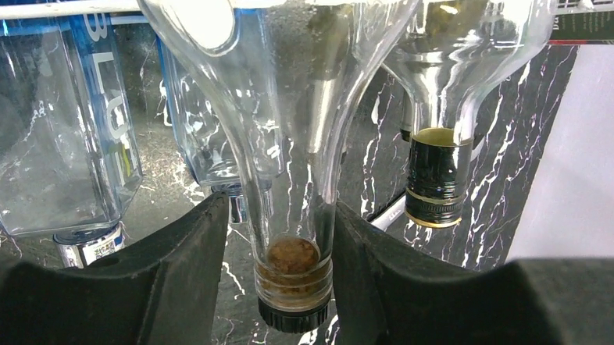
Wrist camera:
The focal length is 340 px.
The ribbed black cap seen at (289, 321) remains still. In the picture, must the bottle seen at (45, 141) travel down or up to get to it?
down
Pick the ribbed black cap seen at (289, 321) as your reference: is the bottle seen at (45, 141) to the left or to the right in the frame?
left
